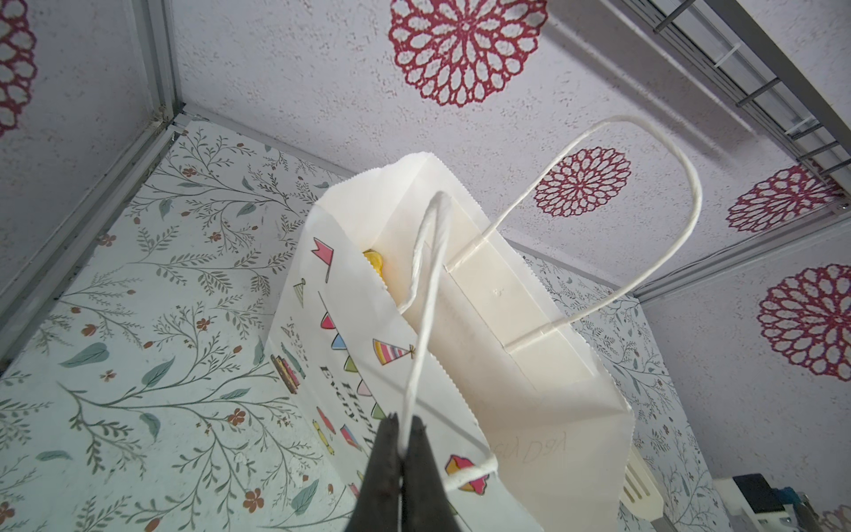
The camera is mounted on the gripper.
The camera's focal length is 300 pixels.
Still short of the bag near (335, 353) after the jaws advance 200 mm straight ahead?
no
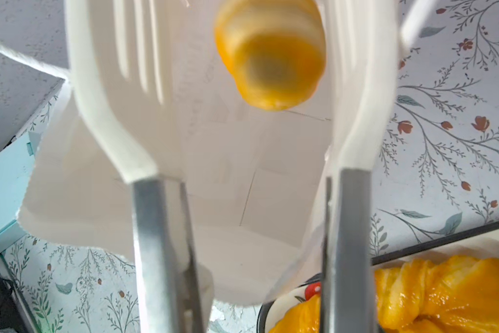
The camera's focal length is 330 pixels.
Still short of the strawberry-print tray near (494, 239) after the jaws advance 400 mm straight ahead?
no
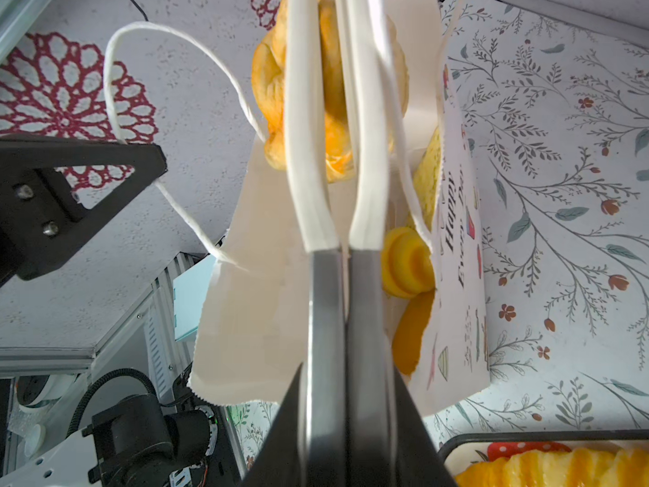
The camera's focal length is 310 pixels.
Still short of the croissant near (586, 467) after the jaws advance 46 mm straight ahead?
yes
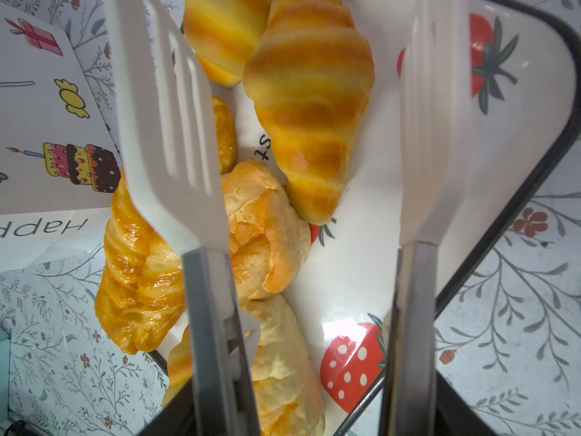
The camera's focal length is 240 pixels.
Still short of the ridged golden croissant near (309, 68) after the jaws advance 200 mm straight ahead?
no
